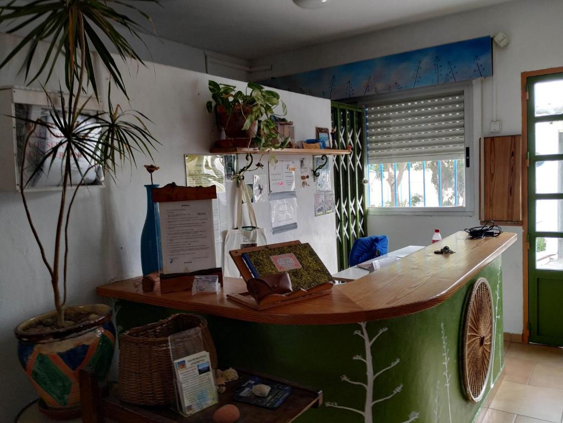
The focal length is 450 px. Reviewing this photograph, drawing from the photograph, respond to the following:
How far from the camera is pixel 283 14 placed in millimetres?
3779

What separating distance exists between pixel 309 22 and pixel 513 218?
2.45 m

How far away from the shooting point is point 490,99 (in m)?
3.89

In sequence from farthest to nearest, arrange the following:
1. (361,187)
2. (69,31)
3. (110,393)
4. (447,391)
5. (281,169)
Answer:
(361,187), (281,169), (447,391), (110,393), (69,31)

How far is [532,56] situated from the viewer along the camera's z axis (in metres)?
3.67

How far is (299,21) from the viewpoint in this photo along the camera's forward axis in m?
3.99

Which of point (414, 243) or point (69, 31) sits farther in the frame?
point (414, 243)

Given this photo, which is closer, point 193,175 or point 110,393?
point 110,393

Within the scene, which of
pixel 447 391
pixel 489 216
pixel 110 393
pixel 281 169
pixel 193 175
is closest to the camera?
pixel 110 393

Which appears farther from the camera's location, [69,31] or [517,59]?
[517,59]

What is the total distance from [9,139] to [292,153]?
2.00 meters

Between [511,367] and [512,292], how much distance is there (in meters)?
0.71

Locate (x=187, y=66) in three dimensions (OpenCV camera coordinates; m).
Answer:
(-0.92, -1.42, 4.43)

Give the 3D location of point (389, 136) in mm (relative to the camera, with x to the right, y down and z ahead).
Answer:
(1088, -750, 4555)

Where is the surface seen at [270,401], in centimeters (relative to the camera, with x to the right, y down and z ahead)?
(-4, 59, 141)

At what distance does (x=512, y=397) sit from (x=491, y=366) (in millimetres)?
541

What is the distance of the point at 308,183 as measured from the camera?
3.63m

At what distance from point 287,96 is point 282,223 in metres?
0.96

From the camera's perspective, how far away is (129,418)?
144 centimetres

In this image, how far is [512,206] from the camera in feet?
12.5

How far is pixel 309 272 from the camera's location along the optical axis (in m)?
1.75

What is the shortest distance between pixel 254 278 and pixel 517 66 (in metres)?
3.30

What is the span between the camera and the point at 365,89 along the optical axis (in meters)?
4.43
